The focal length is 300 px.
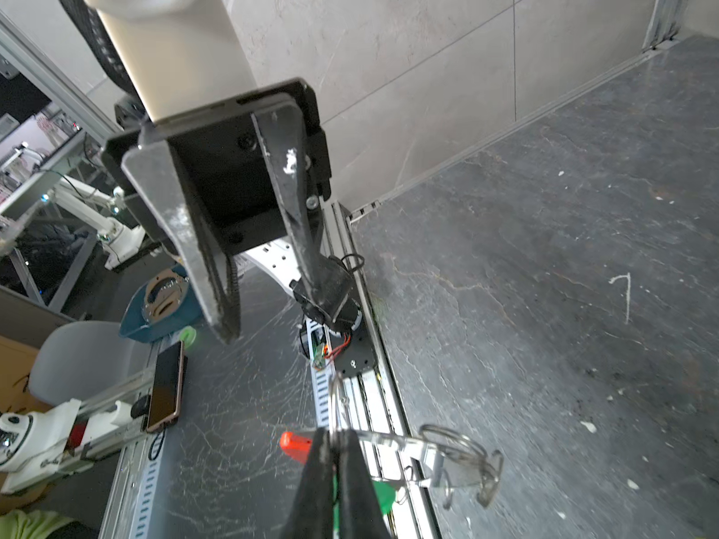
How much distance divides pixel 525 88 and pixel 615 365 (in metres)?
0.561

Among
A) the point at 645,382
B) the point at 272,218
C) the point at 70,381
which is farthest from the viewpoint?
the point at 70,381

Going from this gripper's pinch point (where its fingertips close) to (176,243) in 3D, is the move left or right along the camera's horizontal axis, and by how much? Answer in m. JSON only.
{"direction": "left", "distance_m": 0.058}

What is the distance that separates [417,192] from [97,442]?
0.844 metres

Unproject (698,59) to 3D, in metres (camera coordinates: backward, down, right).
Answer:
(-0.561, -0.333, 0.572)

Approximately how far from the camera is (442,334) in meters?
0.469

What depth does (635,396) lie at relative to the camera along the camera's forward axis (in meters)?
0.350

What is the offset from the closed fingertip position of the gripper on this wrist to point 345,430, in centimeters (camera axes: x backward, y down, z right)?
(0.5, -0.6, 0.3)

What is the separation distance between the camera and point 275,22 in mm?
495

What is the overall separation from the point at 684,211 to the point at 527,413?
0.332m

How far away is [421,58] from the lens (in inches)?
23.12

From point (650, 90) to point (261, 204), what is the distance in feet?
2.404

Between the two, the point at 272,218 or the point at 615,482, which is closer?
the point at 272,218

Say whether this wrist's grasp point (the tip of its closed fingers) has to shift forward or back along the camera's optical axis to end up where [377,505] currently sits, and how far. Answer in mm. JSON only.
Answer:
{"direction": "back", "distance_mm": 27}

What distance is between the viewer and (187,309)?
68.6 centimetres

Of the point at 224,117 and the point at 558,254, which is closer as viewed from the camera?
the point at 224,117

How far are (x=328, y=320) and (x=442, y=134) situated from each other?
499 millimetres

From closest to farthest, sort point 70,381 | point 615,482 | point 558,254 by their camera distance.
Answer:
point 615,482 < point 558,254 < point 70,381

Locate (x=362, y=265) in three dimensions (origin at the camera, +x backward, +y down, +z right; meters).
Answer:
(-0.604, -0.008, 0.002)

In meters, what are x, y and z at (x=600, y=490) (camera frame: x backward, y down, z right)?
(-0.321, 0.207, 0.240)

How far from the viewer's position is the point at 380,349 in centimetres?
49.6

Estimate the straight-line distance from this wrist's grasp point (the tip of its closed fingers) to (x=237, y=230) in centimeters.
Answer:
11.4

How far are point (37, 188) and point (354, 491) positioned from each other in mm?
992

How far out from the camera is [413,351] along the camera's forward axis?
1.549 feet

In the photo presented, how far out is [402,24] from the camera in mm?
545

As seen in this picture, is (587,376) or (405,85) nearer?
(587,376)

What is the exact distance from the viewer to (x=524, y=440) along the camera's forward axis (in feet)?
1.194
